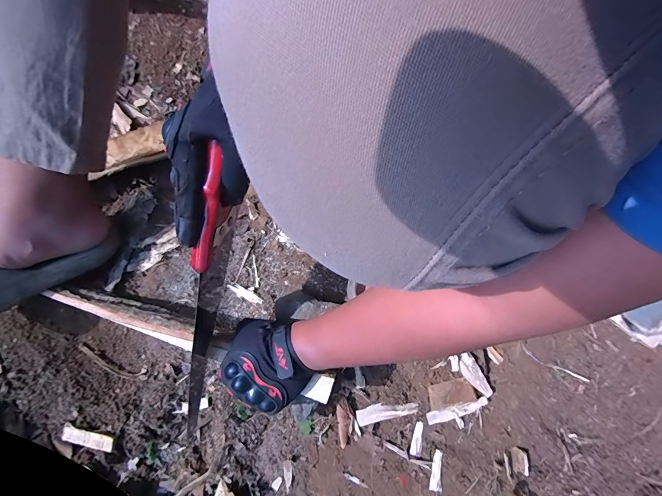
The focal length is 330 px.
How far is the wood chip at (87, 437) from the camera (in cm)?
53.7
